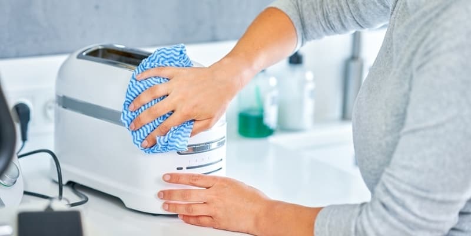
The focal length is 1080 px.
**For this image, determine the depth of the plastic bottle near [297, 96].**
88.9 in.

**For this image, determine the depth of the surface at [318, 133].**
90.3 in.

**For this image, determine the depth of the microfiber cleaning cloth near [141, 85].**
66.0 in.

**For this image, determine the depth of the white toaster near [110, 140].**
69.2 in.

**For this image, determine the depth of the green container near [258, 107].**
87.8 in.

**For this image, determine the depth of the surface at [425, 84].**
57.1 in.

